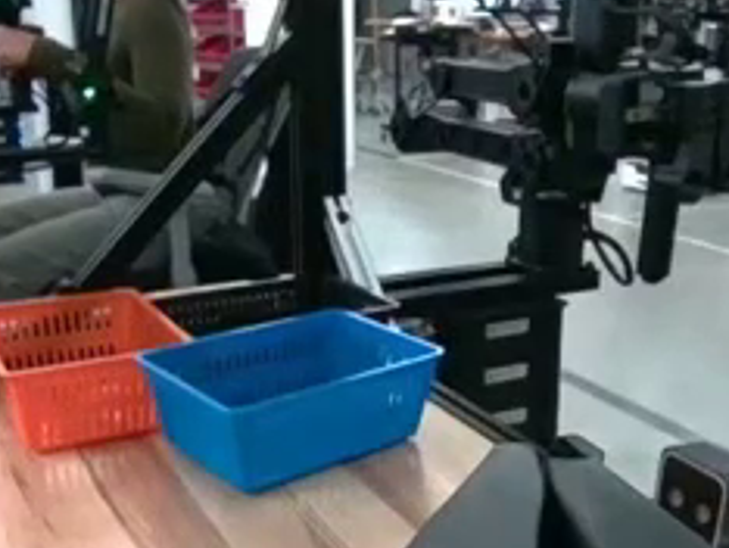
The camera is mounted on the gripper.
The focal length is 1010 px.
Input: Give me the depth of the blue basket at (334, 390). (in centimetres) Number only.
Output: 57.1
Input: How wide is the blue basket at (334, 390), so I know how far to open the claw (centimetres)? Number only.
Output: 16.3
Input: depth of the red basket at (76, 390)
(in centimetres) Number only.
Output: 60.9
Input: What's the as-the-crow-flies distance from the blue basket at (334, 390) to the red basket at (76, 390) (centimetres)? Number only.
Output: 16.6
